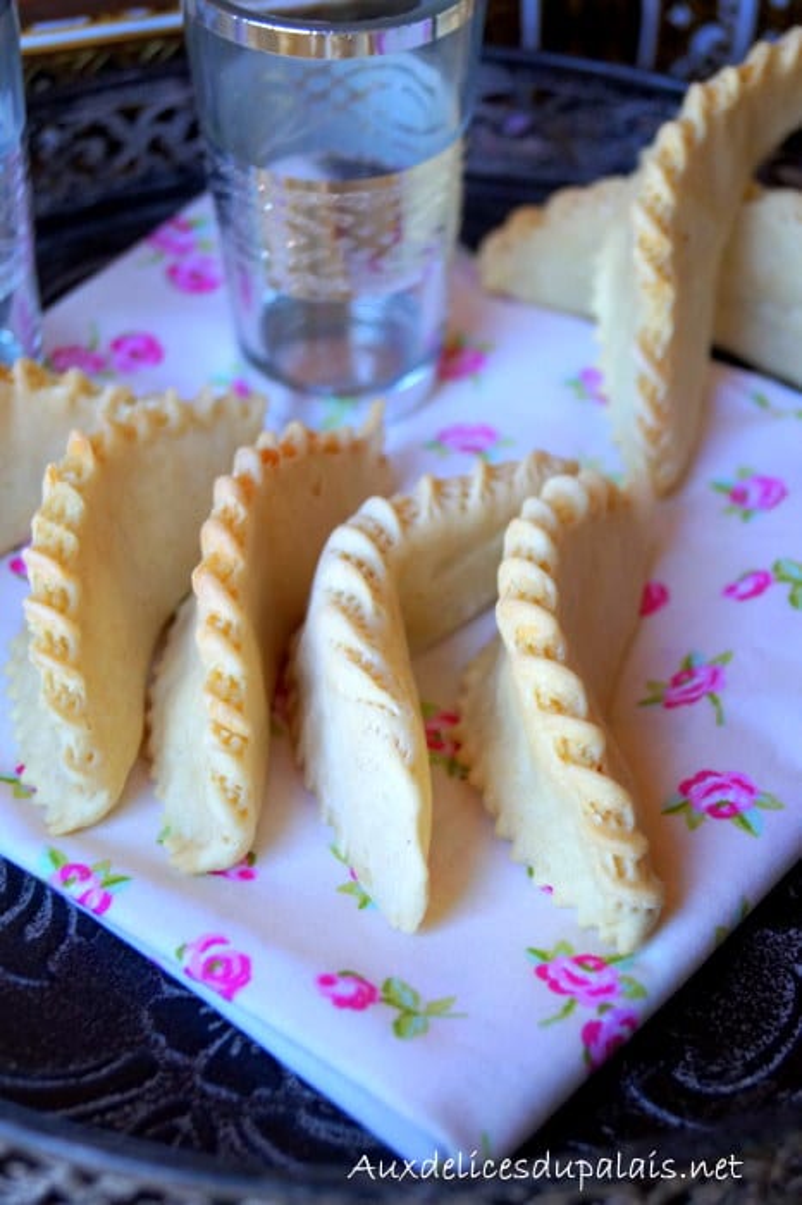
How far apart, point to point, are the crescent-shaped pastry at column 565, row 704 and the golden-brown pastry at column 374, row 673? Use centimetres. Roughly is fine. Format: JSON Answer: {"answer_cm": 3}
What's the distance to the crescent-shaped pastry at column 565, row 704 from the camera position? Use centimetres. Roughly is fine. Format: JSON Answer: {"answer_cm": 38}
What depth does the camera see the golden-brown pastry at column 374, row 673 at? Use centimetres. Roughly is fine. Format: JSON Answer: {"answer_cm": 38}
